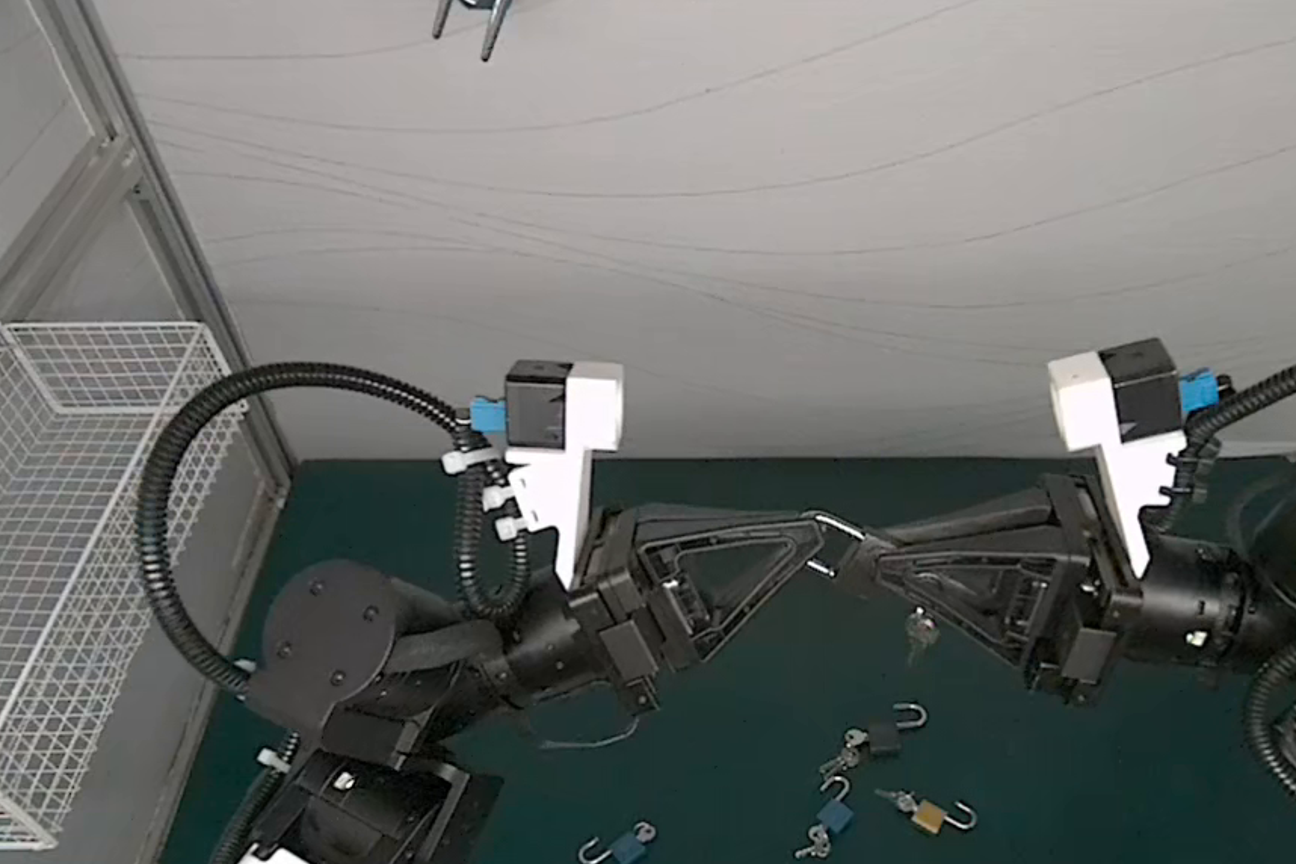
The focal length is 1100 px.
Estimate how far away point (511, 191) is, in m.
1.016
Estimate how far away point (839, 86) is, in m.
0.932
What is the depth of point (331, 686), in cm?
41.6
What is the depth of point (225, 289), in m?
1.084
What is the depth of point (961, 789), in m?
0.988
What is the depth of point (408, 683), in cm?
42.0
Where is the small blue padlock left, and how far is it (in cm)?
(592, 852), 93.9 cm
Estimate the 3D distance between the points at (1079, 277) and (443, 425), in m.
0.799
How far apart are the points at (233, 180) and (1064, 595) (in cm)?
88.1
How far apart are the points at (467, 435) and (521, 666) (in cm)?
10.2
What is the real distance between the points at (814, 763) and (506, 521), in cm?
57.2
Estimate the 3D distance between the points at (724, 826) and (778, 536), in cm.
53.3
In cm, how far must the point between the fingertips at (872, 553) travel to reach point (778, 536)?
4.5
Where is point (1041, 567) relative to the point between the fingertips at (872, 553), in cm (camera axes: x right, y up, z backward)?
6.8, -0.6, 3.3
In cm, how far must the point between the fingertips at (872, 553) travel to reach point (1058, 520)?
8.2
